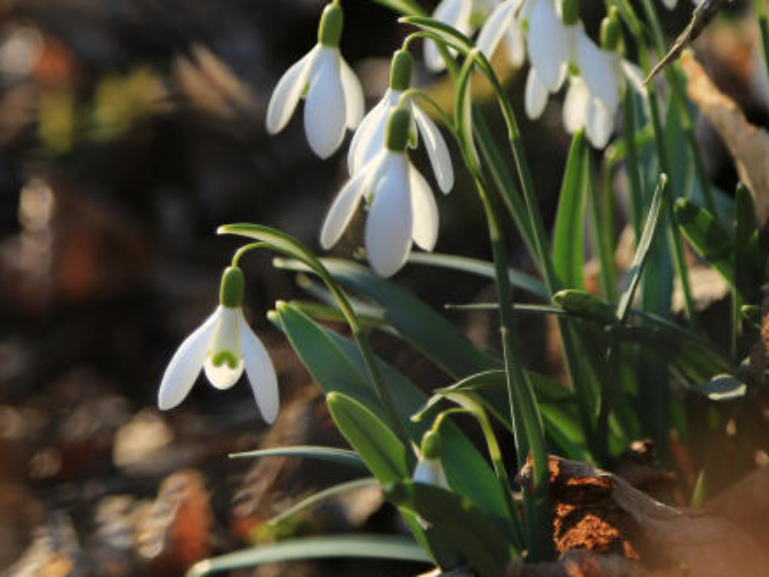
what is distance of the green stem at pixel (x=513, y=362) to the camera
A rough figure will do. Don't use digits. three hundred eighteen millimetres
The length of the snowdrop flower at pixel (x=387, y=204) is what? A rough figure will do. Don't use digits. twenty-seven millimetres
How far does the snowdrop flower at pixel (x=387, y=204) lie from the point of view of this shot? A rough figure will do. Don't use digits. three hundred seven millimetres
How far is the clump of snowdrops from where the picture was taken? A rough figure will do. Don't use digits. three hundred fifty-three millimetres
